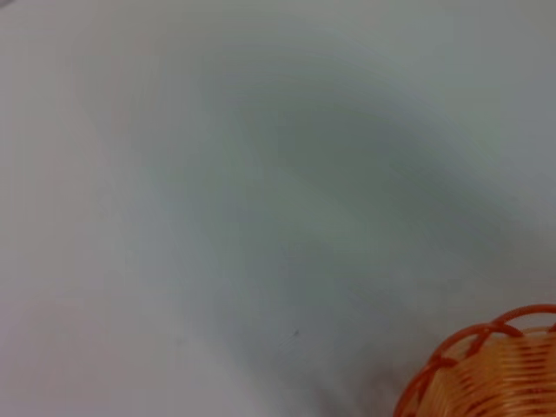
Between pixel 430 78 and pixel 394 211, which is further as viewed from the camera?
pixel 430 78

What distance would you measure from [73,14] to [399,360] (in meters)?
0.254

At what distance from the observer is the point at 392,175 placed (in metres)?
0.263

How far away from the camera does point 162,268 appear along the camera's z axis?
0.237 meters

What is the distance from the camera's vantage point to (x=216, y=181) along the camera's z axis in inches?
10.16

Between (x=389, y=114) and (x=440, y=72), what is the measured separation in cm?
4.2

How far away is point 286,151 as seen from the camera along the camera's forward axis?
0.267 metres

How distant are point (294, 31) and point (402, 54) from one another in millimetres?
62

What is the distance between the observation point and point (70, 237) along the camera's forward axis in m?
0.243

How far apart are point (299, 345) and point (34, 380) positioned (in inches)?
4.25

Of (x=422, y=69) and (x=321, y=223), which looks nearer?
(x=321, y=223)

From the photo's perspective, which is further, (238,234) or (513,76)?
(513,76)

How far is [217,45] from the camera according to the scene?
0.296 m

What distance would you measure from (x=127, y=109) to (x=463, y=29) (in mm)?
195

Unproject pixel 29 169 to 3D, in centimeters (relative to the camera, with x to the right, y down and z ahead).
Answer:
(-11.7, -2.0, 25.8)

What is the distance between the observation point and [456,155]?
26.9 cm

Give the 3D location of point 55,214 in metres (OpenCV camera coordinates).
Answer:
(-0.101, 0.001, 0.248)

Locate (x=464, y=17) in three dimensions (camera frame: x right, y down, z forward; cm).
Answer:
(11.2, -11.3, 31.2)

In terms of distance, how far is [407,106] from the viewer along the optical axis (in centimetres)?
28.2

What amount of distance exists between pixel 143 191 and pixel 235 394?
10.4 cm

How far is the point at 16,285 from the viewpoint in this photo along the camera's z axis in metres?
0.232

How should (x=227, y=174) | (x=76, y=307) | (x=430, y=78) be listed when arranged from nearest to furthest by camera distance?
(x=76, y=307)
(x=227, y=174)
(x=430, y=78)

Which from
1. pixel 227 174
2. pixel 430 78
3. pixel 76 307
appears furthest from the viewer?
pixel 430 78
